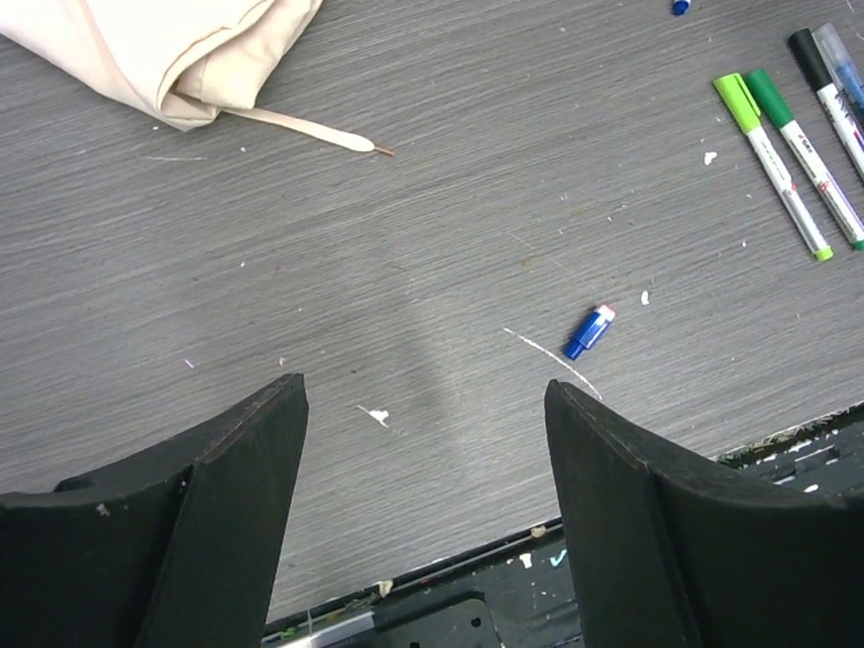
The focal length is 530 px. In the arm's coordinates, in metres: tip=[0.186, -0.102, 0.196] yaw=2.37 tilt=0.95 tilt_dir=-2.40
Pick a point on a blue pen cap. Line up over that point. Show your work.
Blue pen cap: pixel (596, 324)
Where the gripper would land: (405, 372)
Gap right in the picture: about 0.119 m
Gap up in the picture: about 0.031 m
Picture right, in the arm's axes = (cos(yaw), sin(yaw)) = (cos(2.37), sin(2.37)) = (-0.717, 0.697)
Picture up, in the arm's axes = (-sin(yaw), cos(yaw)) = (-0.697, -0.717)
Move = gap right * picture right + gap up * picture up = 0.119 * (-0.717, 0.697) + 0.031 * (-0.697, -0.717) = (-0.107, 0.061) m
Goal = tip + move = (0.186, -0.102) + (-0.107, 0.061) = (0.079, -0.041) m
Length of the move = sqrt((-0.107)^2 + 0.061^2) = 0.123 m
Lined up before moving (within 0.02 m)? 0.123 >= 0.02, so no
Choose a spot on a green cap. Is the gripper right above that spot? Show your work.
Green cap: pixel (731, 87)
Where the gripper would land: (405, 372)
Gap right in the picture: about 0.214 m
Gap up in the picture: about 0.190 m
Picture right, in the arm's axes = (cos(yaw), sin(yaw)) = (cos(2.37), sin(2.37)) = (-0.717, 0.697)
Picture up, in the arm's axes = (-sin(yaw), cos(yaw)) = (-0.697, -0.717)
Move = gap right * picture right + gap up * picture up = 0.214 * (-0.717, 0.697) + 0.190 * (-0.697, -0.717) = (-0.286, 0.013) m
Goal = tip + move = (0.186, -0.102) + (-0.286, 0.013) = (-0.100, -0.089) m
Length of the move = sqrt((-0.286)^2 + 0.013^2) = 0.286 m
Lined up (within 0.02 m)? 0.286 >= 0.02, so no
